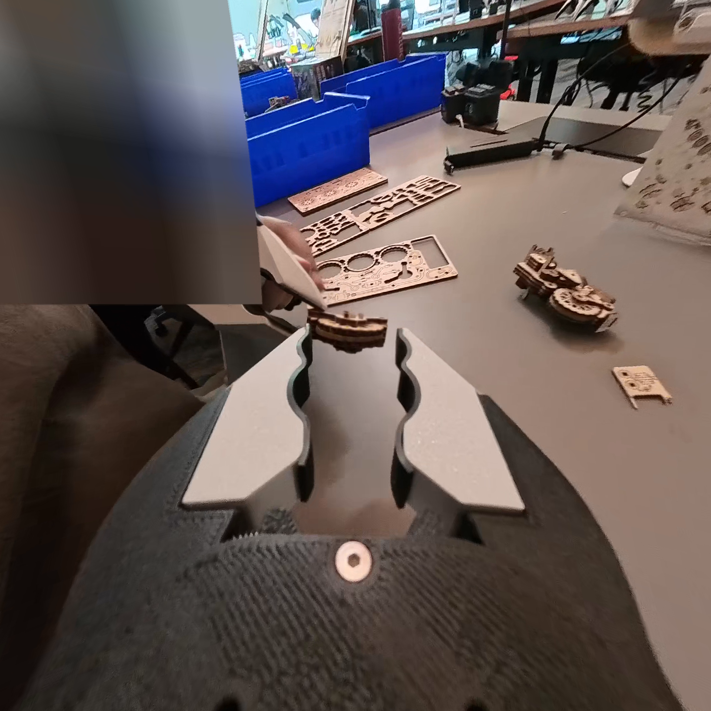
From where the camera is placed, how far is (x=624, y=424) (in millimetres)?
188

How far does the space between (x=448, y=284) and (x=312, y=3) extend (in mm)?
6111

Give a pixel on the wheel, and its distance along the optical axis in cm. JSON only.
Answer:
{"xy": [346, 330], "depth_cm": 14.3}

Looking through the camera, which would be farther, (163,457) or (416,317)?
(416,317)

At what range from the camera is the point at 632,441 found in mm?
181

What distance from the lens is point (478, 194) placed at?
0.431 m

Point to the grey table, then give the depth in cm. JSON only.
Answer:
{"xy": [500, 365], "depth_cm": 23.4}

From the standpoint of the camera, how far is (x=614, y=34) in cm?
144.0

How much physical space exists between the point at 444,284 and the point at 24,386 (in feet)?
1.074

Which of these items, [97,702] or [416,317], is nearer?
[97,702]

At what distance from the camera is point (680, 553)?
144mm

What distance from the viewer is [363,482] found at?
19.6cm

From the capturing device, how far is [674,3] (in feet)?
0.899

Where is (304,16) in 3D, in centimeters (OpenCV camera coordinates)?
(-68.6, -460.2, 404.9)

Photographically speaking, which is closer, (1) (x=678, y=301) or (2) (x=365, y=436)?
(2) (x=365, y=436)

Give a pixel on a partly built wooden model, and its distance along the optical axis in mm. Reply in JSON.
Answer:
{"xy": [563, 292], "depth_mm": 241}

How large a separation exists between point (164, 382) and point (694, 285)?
480 millimetres

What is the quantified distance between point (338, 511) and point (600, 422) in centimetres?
17.7

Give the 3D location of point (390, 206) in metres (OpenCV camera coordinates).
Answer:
(0.054, -0.226, 0.454)

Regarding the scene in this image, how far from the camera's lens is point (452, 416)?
0.275 ft
